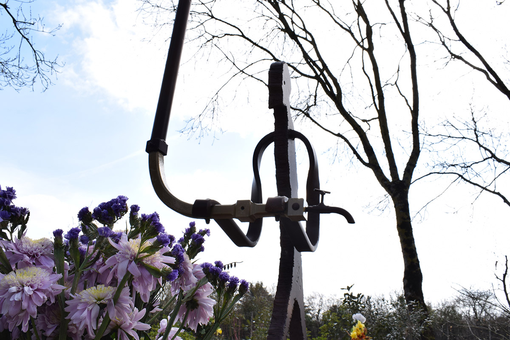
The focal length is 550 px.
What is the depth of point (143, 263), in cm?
74.2
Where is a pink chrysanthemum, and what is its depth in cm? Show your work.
Position in the image: (133, 267)
Edges: (110, 243), (160, 282)
Apparent span = √((160 - 110)² + (282 - 243)²) = 63 px
True span ≈ 8.5 cm
Distance from the camera = focal length · true span / apparent span = 550 · 8.5 / 63 = 74.2 cm
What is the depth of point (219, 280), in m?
0.92
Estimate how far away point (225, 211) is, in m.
0.90
